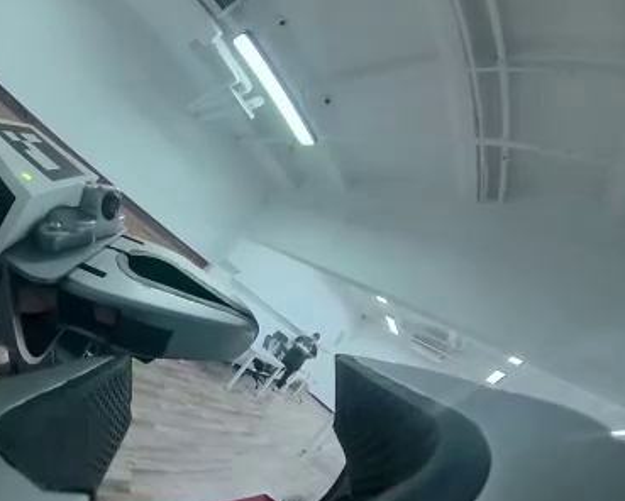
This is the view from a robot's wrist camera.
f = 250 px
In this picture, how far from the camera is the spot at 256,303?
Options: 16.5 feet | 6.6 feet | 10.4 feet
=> 16.5 feet
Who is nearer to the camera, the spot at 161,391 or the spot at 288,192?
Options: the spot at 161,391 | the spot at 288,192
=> the spot at 161,391
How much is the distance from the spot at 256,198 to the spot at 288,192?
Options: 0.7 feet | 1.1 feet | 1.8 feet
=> 1.8 feet
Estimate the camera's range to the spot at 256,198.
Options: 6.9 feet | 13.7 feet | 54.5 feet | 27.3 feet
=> 13.7 feet
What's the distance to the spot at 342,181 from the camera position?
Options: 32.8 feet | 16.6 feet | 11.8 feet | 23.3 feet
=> 11.8 feet
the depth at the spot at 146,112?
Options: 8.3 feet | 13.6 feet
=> 8.3 feet
